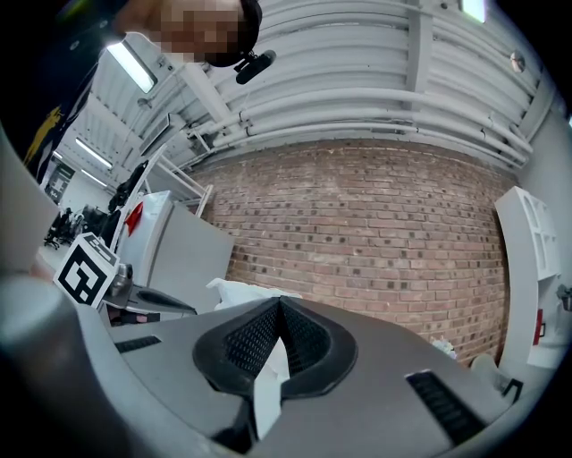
**Question:** Locate a brick wall with one point.
**Answer:** (375,224)

**Question:** Estimate the camera's range to point (222,174). Roughly is fine.
**Answer:** about 1431 millimeters

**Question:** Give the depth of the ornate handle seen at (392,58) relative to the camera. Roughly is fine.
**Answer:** not in the image

**Question:** What is the distance between the camera and point (320,156)? Roughly is fine.
**Answer:** about 1105 millimeters

